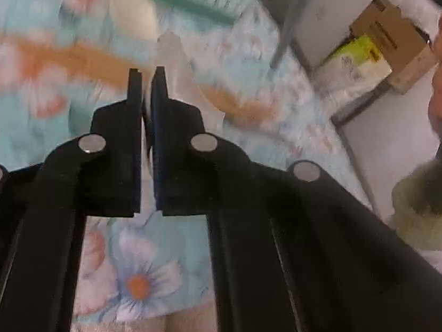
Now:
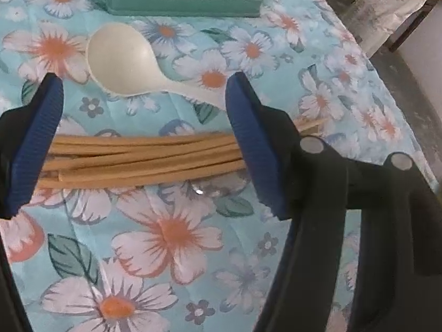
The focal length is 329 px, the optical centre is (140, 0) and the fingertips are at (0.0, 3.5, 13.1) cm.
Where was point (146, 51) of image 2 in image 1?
[151, 15]
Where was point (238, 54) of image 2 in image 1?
[214, 43]
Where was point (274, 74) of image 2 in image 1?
[240, 67]
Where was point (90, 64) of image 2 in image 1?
[110, 9]
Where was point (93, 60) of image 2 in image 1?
[112, 7]
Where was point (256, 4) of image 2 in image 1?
[232, 18]
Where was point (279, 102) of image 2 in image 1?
[242, 84]
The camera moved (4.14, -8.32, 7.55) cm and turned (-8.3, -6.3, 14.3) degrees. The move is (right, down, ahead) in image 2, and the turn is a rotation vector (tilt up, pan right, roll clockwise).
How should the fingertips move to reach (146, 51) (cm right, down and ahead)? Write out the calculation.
Match in image 1: (151, 15)
Lens distortion: small
With the camera's turn undone = (151, 15) rotated by (8.3, 6.3, -14.3) degrees = (185, -40)
Disparity in y = -40 − 51 = -91 px
Pixels from centre = -40 − 0 = -40 px
Depth = (focal length × move down − pixels from centre × move ahead) ÷ disparity = (329 × (-8.32) − (-40) × 7.55) ÷ (-91) = (-2737.28 − (-302)) ÷ (-91) = -2435.28 ÷ (-91) = 26.8 cm
Right of the camera = (x − centre x) × depth ÷ focal length = (146 − 140) × 26.8 ÷ 329 = 0.5 cm
Down from the camera = (y − centre y) × depth ÷ focal length = (51 − 0) × 26.8 ÷ 329 = 4.2 cm
From the fingertips = (right, down, depth) − fingertips = (0.5, 4.2, 26.8) − (0.0, 3.5, 13.1) = (0.5, 0.7, 13.7) cm
Between the fingers? no
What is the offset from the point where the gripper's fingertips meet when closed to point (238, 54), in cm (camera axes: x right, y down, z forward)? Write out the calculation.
Match in image 1: (214, 43)
Lens distortion: small
With the camera's turn undone = (214, 43) rotated by (8.3, 6.3, -14.3) degrees = (255, -29)
Disparity in y = -29 − 54 = -83 px
Pixels from centre = -29 − 0 = -29 px
Depth = (focal length × move down − pixels from centre × move ahead) ÷ disparity = (329 × (-8.32) − (-29) × 7.55) ÷ (-83) = (-2737.28 − (-218.95)) ÷ (-83) = -2518.33 ÷ (-83) = 30.3 cm
Right of the camera ≈ 9.4 cm
Down from the camera ≈ 5.2 cm
From the fingertips = (right, down, depth) − fingertips = (9.4, 5.2, 30.3) − (0.0, 3.5, 13.1) = (9.4, 1.7, 17.2) cm
Between the fingers? no
